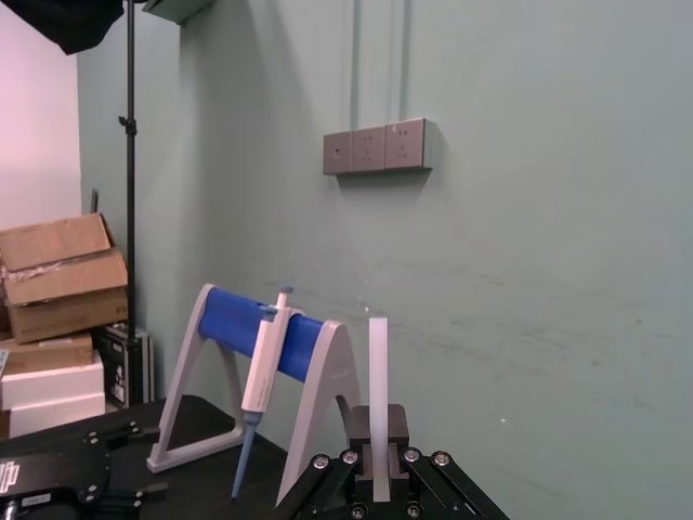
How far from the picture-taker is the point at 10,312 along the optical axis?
151.8cm

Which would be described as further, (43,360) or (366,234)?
(43,360)

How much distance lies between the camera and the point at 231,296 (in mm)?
603

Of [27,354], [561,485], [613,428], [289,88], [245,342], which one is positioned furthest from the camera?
[27,354]

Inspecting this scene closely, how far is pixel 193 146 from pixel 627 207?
1259mm

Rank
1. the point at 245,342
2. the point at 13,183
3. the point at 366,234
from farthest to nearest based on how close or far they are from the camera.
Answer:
1. the point at 13,183
2. the point at 366,234
3. the point at 245,342

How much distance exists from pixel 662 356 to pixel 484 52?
53.7 centimetres

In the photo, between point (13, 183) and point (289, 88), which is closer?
point (289, 88)

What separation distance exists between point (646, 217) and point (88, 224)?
180.8 cm

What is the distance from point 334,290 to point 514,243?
16.87 inches

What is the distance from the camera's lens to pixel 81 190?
7.680 feet

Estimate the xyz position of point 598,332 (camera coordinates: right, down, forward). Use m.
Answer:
(0.358, 0.094, 0.612)

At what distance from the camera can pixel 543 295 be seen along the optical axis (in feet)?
2.18

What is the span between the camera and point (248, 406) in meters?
0.47

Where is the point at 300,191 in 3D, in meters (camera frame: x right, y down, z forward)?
(-0.123, -0.185, 1.041)

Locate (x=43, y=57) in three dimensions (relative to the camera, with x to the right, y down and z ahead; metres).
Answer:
(-1.580, -1.076, 2.175)

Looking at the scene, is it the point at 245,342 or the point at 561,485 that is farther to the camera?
the point at 561,485

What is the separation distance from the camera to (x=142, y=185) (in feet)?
5.58

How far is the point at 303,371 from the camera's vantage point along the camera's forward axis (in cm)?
47.2

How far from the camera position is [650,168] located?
0.56 m

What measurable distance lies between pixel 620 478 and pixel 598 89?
55.5cm

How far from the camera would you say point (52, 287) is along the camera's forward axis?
155.6 cm

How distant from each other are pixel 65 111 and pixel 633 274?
2.69 metres
